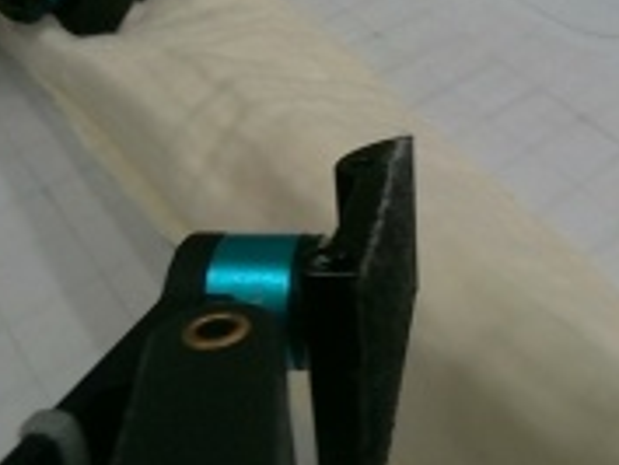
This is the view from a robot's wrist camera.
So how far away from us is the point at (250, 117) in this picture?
Its depth is about 22.1cm.
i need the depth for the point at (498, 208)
That's 20.5cm.
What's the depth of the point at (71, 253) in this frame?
21.8cm or so.
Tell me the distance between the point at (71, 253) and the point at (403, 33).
13.2cm
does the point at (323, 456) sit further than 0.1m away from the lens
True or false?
false
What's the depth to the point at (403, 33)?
That's 26.9cm.
